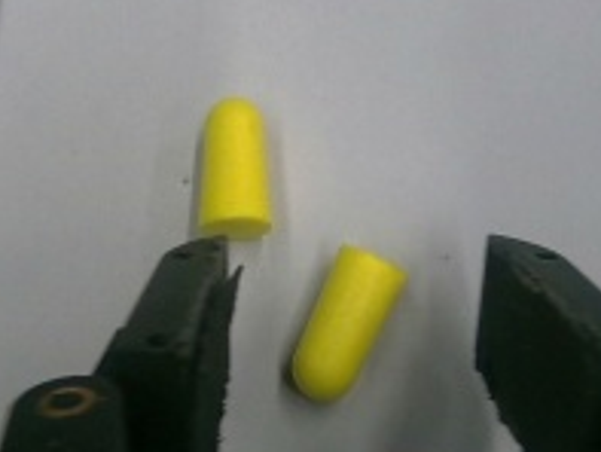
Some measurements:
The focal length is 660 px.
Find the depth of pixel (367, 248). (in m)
It's about 0.121 metres away.
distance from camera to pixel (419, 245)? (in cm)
Depth: 12.2 centimetres.
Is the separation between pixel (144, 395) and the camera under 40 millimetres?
No
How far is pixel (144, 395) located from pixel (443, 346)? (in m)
I get 0.064 metres.
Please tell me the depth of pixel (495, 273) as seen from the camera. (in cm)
About 9.0 centimetres from the camera.
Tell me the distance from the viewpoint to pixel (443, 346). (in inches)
4.6 inches or so.
